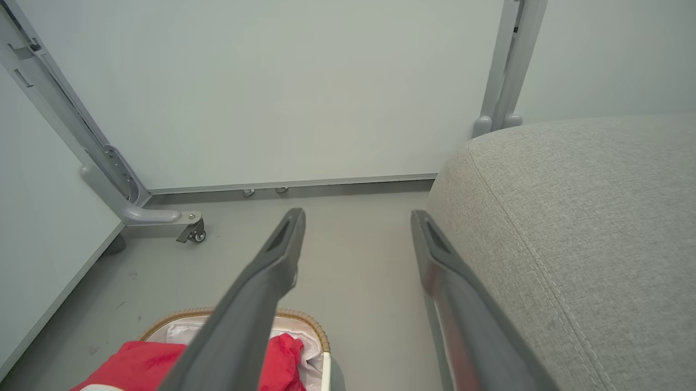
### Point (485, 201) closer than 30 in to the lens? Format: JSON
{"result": true}

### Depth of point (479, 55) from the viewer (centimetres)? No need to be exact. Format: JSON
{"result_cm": 53}

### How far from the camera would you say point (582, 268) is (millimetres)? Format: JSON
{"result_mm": 198}

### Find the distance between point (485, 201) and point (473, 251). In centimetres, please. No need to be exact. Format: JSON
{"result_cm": 6}

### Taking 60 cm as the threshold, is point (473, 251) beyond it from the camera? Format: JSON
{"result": false}

